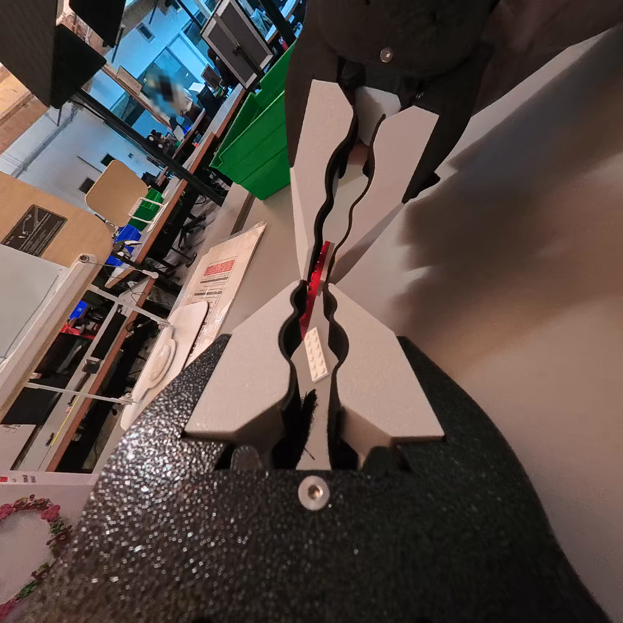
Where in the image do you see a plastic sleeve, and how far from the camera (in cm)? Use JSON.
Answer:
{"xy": [222, 269], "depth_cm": 46.3}

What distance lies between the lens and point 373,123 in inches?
5.92

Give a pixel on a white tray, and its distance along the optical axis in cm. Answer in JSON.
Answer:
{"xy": [175, 344], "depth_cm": 43.7}

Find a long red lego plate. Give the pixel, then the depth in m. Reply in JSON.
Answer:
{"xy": [315, 283], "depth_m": 0.151}

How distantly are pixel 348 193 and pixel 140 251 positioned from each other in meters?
1.571

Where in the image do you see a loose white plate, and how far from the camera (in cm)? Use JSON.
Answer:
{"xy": [316, 354], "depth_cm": 22.4}

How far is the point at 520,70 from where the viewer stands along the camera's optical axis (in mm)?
163

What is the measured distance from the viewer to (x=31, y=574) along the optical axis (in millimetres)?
288

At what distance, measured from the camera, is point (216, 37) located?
1412 mm

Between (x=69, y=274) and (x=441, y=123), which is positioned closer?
(x=441, y=123)

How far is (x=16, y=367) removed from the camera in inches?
11.89

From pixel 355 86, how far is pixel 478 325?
147 millimetres

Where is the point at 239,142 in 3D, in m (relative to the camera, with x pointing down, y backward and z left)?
(-0.249, -0.385, 0.105)

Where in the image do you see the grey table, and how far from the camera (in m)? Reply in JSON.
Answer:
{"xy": [505, 337], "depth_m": 0.142}

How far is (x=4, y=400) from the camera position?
29.6 centimetres

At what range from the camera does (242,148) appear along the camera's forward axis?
393 mm

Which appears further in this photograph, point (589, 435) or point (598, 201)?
point (598, 201)

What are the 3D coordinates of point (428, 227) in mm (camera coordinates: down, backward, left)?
(-67, -210, -94)

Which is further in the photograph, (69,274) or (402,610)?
(69,274)

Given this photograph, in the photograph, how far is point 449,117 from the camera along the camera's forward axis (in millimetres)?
123

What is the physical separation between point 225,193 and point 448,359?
8.173 ft
